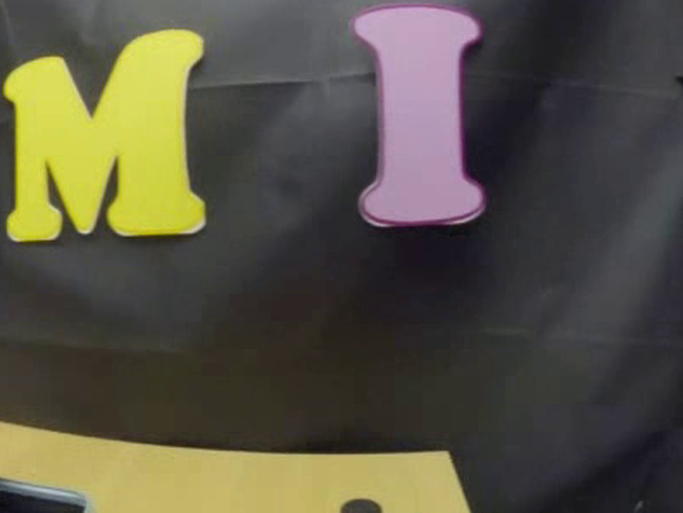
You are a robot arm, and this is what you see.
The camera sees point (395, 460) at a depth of 77.8 cm.
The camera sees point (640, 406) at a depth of 77.9 cm.
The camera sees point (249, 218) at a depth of 74.2 cm.
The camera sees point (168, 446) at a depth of 80.6 cm.
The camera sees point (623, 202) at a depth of 73.7 cm.
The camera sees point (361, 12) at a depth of 70.0 cm.
